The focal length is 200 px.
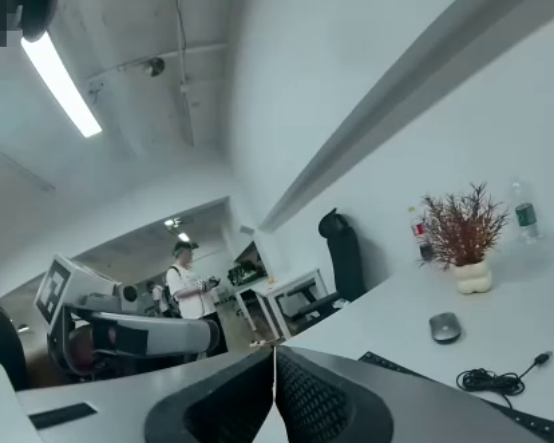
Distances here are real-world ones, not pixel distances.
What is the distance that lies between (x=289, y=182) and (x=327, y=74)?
820mm

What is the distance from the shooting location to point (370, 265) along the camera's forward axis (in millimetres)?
1226

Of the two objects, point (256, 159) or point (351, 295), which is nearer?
point (351, 295)

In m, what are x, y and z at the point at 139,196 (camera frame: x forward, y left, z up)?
(2.564, 1.925, 0.407)

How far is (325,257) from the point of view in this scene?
172.8cm

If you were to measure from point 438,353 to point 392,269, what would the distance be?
2.879 ft

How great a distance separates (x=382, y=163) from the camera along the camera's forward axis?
94.0 centimetres

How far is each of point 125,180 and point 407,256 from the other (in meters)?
3.388

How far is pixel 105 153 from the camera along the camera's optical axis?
2.276 m

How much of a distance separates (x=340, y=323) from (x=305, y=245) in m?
1.445

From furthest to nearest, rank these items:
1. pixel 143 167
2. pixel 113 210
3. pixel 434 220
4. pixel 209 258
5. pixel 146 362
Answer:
pixel 209 258, pixel 143 167, pixel 113 210, pixel 434 220, pixel 146 362

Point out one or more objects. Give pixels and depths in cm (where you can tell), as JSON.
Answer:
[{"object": "mouse", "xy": [443, 329], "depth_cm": 29.1}, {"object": "person", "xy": [189, 287]}, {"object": "cable", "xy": [498, 380]}]

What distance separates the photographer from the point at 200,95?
2149 mm

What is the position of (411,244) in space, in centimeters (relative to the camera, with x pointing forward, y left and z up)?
(89.5, -67.1, -9.7)

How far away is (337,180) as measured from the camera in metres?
1.283

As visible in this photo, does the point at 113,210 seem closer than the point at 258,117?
No

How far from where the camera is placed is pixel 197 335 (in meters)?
0.134

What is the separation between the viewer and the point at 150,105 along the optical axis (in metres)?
2.061
